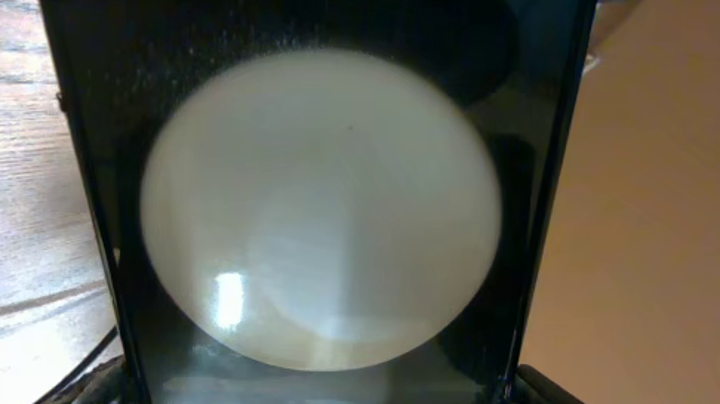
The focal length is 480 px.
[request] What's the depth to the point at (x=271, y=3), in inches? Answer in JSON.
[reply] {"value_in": 2.5}
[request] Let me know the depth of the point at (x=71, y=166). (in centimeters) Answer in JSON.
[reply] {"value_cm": 16.0}
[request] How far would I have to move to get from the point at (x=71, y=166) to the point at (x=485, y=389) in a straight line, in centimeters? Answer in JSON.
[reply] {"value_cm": 14.9}
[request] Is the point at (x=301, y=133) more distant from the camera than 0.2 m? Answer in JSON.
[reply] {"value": false}
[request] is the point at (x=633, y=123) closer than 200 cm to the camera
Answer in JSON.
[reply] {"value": true}
